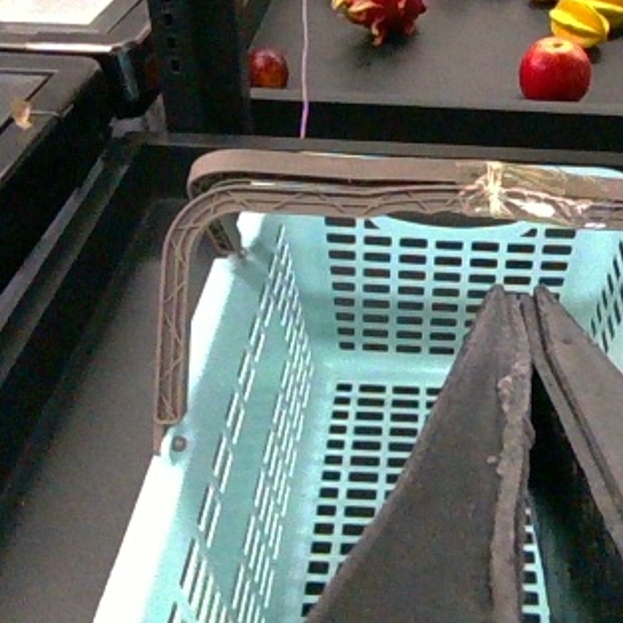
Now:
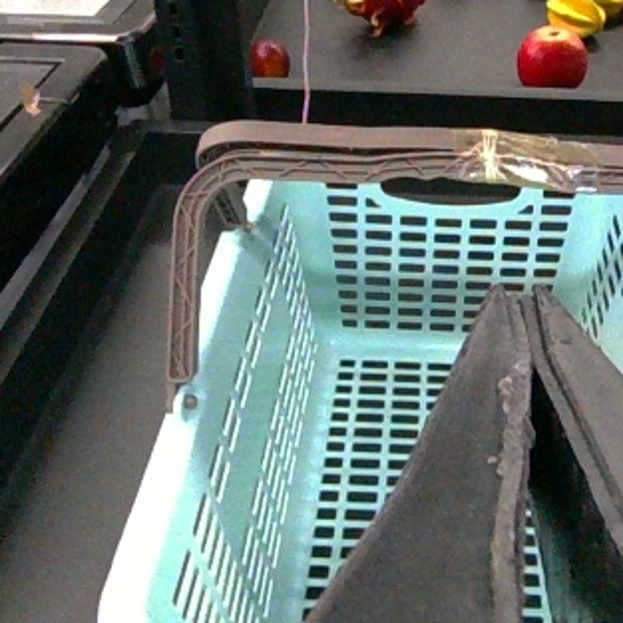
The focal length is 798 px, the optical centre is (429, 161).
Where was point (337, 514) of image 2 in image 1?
[332, 548]
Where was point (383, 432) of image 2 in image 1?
[380, 461]
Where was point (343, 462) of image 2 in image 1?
[339, 492]
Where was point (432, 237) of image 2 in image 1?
[433, 260]
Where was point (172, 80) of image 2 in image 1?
[167, 92]
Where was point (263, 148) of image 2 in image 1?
[258, 178]
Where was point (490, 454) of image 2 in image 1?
on the gripper
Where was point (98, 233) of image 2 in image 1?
[90, 250]
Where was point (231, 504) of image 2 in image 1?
[222, 546]
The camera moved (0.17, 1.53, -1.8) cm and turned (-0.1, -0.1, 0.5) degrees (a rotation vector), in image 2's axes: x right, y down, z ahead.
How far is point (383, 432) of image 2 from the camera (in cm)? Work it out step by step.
In image 1: (380, 461)
Lens distortion: small
Corrected for the turn = (380, 461) rotated by (0.1, 0.1, -0.5) degrees = (384, 460)
Disparity in y = 460 - 432 = 28 px
Pixels from centre = 460 - 161 = 299 px
Depth = (focal length × move down - pixels from centre × move ahead) / disparity = (798 × 1.53 - 299 × (-1.8)) / 28 = (1220.94 - (-538.2)) / 28 = 1759.14 / 28 = 62.8 cm
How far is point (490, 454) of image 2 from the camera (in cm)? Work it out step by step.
In image 1: it moves with the camera, so can't triangulate
Depth ≈ 6.9 cm
